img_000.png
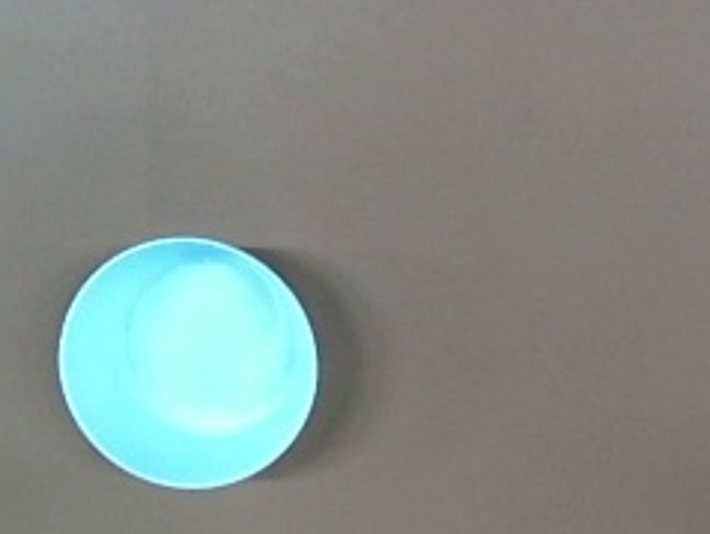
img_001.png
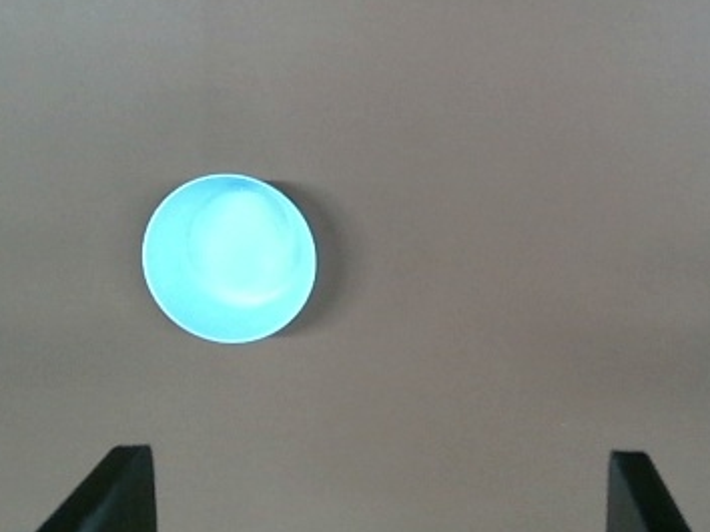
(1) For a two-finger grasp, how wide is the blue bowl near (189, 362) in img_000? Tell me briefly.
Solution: Maybe 0.121 meters.
